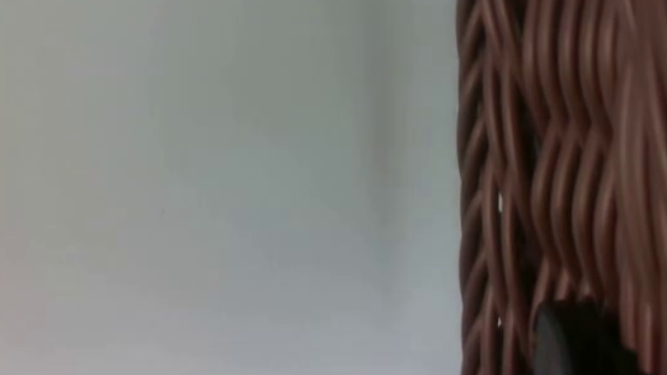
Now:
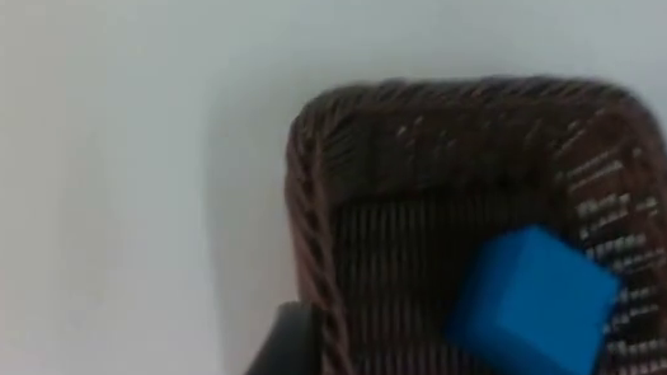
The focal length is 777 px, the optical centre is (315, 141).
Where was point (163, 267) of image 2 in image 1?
out of view
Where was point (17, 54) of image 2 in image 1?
out of view
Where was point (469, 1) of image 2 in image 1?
out of view
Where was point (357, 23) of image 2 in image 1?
out of view
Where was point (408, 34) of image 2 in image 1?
out of view
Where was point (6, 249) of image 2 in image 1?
out of view
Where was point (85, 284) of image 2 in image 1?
out of view
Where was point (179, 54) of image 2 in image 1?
out of view
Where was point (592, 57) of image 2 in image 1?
out of view
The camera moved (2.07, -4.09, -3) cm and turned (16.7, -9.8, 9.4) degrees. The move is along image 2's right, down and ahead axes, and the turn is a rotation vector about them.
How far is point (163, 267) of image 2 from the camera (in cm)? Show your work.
Same point in image 1: out of view, so can't triangulate
Depth ≈ 35.7 cm
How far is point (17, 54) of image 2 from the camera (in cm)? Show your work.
Same point in image 1: out of view, so can't triangulate
Depth ≈ 36.7 cm
